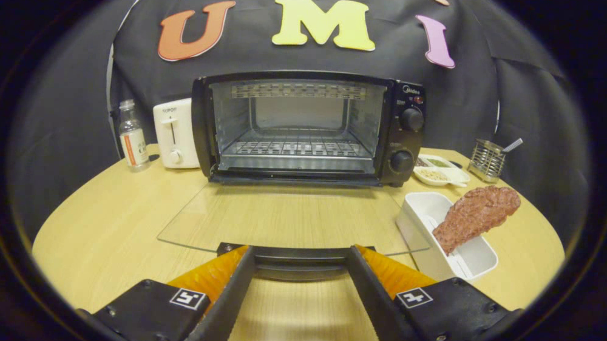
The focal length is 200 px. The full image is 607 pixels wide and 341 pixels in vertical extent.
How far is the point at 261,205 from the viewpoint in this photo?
26.5 centimetres

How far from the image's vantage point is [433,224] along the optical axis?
212 millimetres

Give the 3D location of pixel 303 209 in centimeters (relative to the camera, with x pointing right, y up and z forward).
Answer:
(0.0, -6.1, 26.0)

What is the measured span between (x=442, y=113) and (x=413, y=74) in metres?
0.219

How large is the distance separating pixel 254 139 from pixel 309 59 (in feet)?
1.241

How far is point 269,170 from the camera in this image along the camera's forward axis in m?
0.292

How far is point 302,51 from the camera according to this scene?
0.509m

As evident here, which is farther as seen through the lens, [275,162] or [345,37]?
[345,37]

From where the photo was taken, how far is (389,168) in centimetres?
27.8

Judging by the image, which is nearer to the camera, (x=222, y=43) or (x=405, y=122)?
(x=405, y=122)

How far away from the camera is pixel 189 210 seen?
0.239 metres

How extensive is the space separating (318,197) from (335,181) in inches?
1.49

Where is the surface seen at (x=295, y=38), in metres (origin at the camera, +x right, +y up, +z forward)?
(-0.023, 0.489, 0.487)

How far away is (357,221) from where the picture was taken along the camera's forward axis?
0.785 feet

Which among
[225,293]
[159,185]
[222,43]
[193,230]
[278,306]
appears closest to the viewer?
[225,293]

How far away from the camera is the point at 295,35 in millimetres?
481

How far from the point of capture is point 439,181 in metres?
0.313

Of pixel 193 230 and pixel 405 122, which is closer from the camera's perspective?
pixel 193 230

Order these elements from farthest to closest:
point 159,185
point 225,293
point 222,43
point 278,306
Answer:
point 222,43 → point 159,185 → point 278,306 → point 225,293

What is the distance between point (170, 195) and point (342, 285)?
0.296 metres

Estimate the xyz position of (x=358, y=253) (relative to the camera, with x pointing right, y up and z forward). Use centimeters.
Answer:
(4.0, -6.9, 12.6)

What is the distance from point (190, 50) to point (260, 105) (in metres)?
0.408

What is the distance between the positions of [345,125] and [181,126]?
1.186ft
